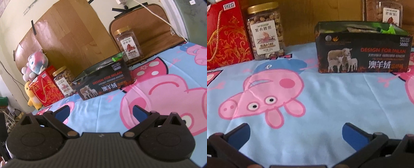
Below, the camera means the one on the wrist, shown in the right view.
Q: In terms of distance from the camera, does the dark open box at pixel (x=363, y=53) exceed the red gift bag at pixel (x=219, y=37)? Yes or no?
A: No.
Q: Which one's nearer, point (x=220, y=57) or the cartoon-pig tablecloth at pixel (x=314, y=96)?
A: The cartoon-pig tablecloth at pixel (x=314, y=96).
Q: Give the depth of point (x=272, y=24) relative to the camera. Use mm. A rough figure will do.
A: 339 millimeters.
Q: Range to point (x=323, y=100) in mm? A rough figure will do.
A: 226 millimeters.
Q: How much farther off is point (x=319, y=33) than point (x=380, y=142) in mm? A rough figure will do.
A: 169 millimeters.
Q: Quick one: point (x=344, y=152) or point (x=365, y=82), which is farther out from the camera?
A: Point (x=365, y=82).
